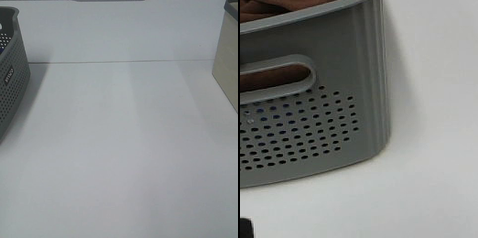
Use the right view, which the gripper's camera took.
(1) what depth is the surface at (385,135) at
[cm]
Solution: 44.5 centimetres
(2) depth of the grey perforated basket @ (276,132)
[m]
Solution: 0.383 metres
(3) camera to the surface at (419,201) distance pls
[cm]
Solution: 41.3 centimetres
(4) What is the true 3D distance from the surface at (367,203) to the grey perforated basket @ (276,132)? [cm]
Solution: 10.9 centimetres
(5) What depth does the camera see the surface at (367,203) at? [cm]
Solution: 42.0 centimetres
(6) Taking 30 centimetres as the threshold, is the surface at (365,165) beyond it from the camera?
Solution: Yep
